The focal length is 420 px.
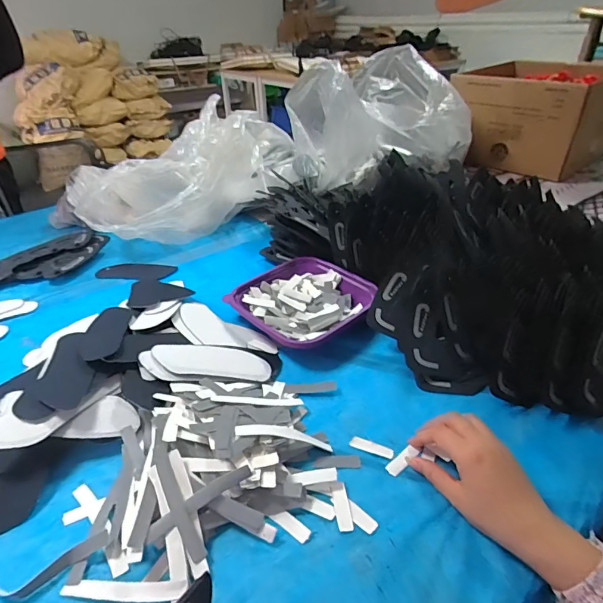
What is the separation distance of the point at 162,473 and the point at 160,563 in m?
0.072

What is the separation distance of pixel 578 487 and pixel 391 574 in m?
0.197

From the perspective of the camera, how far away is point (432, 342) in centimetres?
52.0

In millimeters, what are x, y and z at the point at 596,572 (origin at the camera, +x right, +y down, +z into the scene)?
(212, 195, 299)

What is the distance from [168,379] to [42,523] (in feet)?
0.576

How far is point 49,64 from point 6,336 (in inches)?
93.13

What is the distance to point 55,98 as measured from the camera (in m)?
2.361

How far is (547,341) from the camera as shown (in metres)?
0.453

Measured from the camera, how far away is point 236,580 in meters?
0.344

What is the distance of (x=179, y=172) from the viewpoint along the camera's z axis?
814mm

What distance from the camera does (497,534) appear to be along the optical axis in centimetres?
35.1

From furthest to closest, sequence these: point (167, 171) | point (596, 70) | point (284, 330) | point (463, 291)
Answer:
point (596, 70)
point (167, 171)
point (284, 330)
point (463, 291)

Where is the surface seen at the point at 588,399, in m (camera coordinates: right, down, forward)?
(0.301, 0.103, 0.436)

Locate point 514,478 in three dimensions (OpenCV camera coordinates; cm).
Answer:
(18.9, 15.7, 37.0)

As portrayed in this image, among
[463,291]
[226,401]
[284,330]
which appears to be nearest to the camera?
[226,401]

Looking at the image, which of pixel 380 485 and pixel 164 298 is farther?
pixel 164 298

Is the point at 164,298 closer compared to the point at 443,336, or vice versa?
the point at 443,336

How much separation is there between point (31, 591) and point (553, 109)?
3.675 ft

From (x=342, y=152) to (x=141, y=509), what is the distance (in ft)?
2.608

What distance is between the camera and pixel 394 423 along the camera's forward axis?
46.8 centimetres

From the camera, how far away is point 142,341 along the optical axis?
53.2cm

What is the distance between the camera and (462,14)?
2.178 meters

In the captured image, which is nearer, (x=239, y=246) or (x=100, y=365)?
(x=100, y=365)
